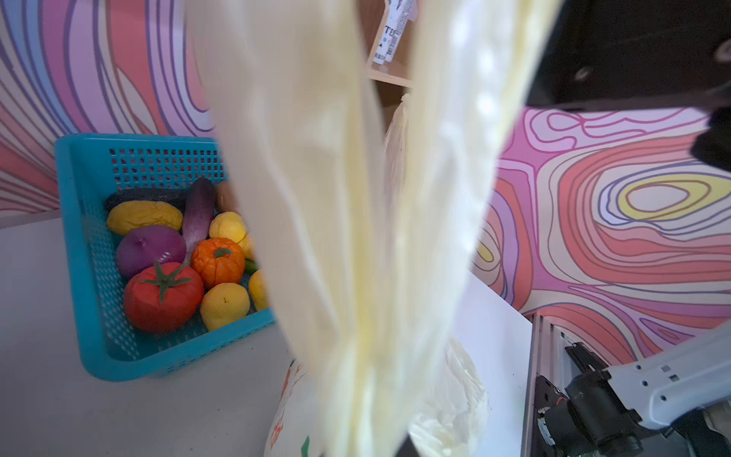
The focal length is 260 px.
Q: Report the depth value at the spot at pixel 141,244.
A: 0.325 meters
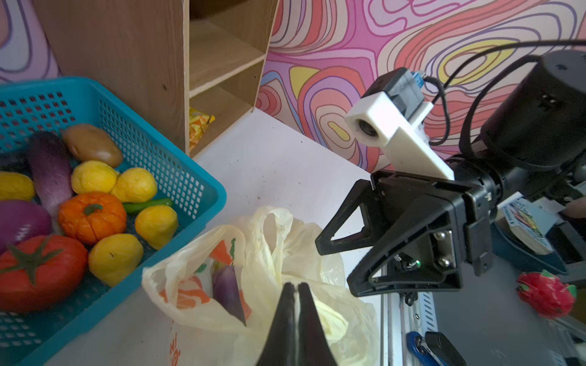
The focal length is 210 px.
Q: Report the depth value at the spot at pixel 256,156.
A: 0.552 meters
